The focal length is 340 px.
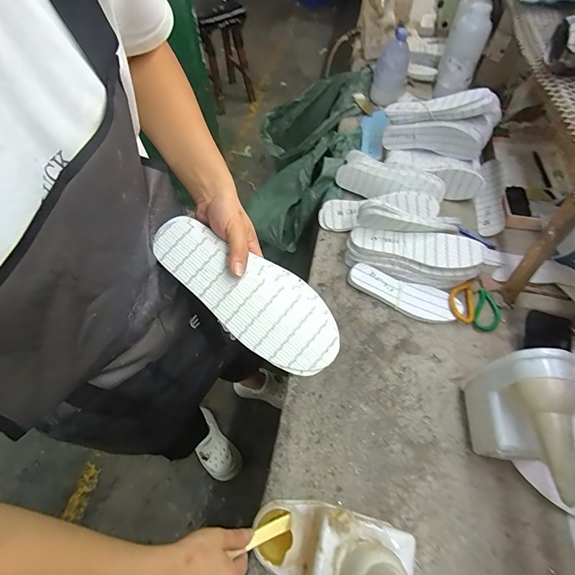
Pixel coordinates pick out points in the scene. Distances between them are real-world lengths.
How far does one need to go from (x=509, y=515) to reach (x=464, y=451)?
3.91 inches

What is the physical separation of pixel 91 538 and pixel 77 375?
16.9 centimetres

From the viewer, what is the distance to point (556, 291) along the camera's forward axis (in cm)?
68.7

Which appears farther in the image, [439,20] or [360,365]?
[439,20]

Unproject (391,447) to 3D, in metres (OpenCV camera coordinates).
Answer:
(0.174, 0.268, 0.564)

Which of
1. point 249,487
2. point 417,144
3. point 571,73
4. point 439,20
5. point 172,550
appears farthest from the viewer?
point 439,20

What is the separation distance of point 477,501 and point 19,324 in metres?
0.638

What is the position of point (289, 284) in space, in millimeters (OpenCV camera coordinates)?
(2, -3, 387)

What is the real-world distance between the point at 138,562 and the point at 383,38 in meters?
1.470

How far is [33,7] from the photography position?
193mm

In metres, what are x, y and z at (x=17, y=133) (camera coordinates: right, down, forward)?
(-0.160, -0.091, 0.200)

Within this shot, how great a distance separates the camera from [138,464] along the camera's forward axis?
1163 mm

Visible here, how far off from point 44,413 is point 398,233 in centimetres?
65.4

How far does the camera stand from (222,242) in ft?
1.293

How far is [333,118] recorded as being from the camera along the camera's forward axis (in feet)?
3.522

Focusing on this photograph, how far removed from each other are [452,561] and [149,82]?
2.438ft

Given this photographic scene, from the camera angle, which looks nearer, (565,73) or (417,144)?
(565,73)

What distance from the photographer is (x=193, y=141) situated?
1.325 ft

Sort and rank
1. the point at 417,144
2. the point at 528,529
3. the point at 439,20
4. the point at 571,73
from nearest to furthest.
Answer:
the point at 528,529 < the point at 571,73 < the point at 417,144 < the point at 439,20

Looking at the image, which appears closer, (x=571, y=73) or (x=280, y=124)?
(x=571, y=73)

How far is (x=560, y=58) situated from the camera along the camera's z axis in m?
0.544

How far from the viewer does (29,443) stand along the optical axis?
3.731 feet

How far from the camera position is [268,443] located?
3.854 ft
